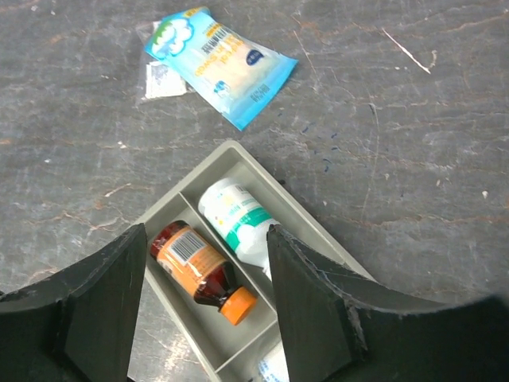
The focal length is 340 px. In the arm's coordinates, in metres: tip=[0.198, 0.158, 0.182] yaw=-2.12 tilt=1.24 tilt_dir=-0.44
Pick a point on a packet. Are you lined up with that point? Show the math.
Packet: pixel (235, 72)
Spot straight below the gripper: (268, 272)
Error right in the picture ~ -0.021 m
Error up in the picture ~ 0.209 m
Picture right, in the arm's axes = (cos(yaw), sin(yaw)) = (cos(-2.12), sin(-2.12)) = (-0.522, -0.853)
Picture up, in the arm's axes = (-sin(yaw), cos(yaw)) = (0.853, -0.522)
Move = error right * picture right + error up * picture up = -0.021 * (-0.522, -0.853) + 0.209 * (0.853, -0.522) = (0.189, -0.091) m
Target = tip + move = (0.198, 0.158) + (0.189, -0.091) = (0.387, 0.067) m
Distance to move = sqrt(0.189**2 + (-0.091)**2) = 0.210 m
Lined up (within 0.02 m)? 0.210 >= 0.02, so no
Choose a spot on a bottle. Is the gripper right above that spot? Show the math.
Bottle: pixel (198, 267)
Spot straight below the gripper: (268, 272)
Error right in the picture ~ -0.051 m
Error up in the picture ~ 0.001 m
Picture right, in the arm's axes = (cos(yaw), sin(yaw)) = (cos(-2.12), sin(-2.12)) = (-0.522, -0.853)
Picture up, in the arm's axes = (-sin(yaw), cos(yaw)) = (0.853, -0.522)
Move = error right * picture right + error up * picture up = -0.051 * (-0.522, -0.853) + 0.001 * (0.853, -0.522) = (0.027, 0.043) m
Target = tip + move = (0.198, 0.158) + (0.027, 0.043) = (0.225, 0.201) m
Distance to move = sqrt(0.027**2 + 0.043**2) = 0.051 m
Lined up (within 0.02 m)? 0.051 >= 0.02, so no
